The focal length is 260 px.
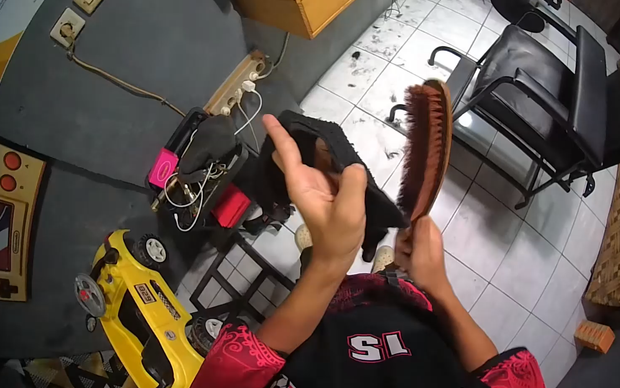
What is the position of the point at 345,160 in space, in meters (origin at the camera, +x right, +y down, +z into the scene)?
(0.030, -0.029, 0.221)

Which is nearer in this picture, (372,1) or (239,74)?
(239,74)

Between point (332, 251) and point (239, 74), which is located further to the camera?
point (239, 74)

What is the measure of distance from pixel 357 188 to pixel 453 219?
1.181m

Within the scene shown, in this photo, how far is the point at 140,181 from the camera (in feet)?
2.873

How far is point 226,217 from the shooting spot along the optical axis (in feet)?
3.586

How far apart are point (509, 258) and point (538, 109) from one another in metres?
0.823

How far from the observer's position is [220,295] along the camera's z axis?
139.3 centimetres

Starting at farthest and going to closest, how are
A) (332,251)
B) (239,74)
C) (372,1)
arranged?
(372,1), (239,74), (332,251)

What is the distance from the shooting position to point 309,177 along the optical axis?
0.728 ft

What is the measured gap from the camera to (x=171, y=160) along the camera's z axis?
80.4 centimetres

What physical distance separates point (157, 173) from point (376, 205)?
822mm

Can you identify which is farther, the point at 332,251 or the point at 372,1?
the point at 372,1

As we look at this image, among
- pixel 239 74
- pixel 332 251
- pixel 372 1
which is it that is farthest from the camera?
pixel 372 1

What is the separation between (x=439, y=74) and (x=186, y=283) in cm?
207.5

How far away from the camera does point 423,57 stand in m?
1.342

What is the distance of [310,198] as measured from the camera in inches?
8.41

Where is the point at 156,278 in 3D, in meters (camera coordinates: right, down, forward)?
(-0.523, 0.293, 0.730)

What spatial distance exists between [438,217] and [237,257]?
1128mm

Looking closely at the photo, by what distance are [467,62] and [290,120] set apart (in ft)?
4.355

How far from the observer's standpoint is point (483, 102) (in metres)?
0.701

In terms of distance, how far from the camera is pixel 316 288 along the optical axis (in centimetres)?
24.5

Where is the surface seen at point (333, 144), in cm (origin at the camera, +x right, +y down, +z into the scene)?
(2.0, -4.3, 22.1)
